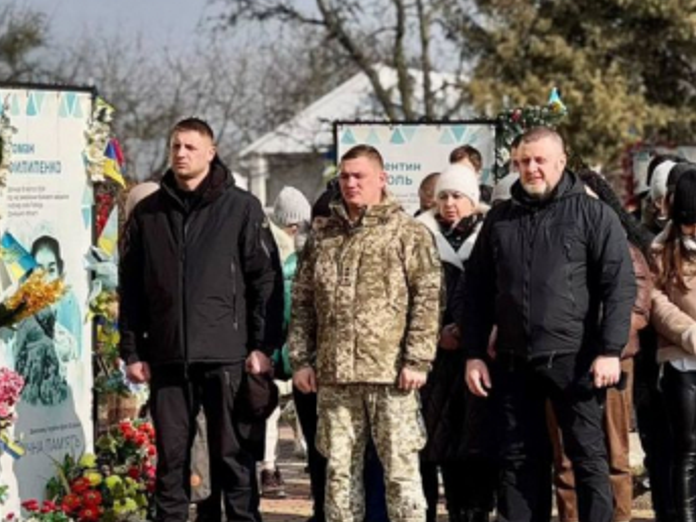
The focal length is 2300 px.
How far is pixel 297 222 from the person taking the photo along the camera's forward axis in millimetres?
15652

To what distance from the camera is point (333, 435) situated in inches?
456

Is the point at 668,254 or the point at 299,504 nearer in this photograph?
the point at 668,254

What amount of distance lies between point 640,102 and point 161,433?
3961cm

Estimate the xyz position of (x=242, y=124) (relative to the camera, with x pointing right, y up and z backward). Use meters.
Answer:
(-2.86, 3.68, -62.26)

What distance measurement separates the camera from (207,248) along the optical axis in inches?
463

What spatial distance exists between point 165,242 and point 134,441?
1493 millimetres

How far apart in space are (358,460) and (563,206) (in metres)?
1.66

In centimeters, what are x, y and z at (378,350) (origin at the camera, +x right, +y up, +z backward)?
(15, -44, -1143)

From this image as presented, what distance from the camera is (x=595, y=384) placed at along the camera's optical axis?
11146mm

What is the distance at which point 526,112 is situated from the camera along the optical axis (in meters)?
16.7

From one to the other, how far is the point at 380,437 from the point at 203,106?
49214mm

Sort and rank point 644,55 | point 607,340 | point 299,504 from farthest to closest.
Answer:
point 644,55 > point 299,504 > point 607,340

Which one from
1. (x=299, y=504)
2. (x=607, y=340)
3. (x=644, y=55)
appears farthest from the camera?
(x=644, y=55)

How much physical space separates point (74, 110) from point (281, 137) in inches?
1881

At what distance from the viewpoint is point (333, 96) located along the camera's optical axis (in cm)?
6460

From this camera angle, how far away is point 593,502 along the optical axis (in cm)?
1128

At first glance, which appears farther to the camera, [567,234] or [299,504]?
[299,504]

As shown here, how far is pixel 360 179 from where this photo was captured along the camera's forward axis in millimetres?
11539

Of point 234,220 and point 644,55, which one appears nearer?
point 234,220

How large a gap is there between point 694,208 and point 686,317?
57 cm

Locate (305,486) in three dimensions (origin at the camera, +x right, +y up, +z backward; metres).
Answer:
(-0.31, -1.62, -16.54)

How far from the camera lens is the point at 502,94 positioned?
51125 millimetres
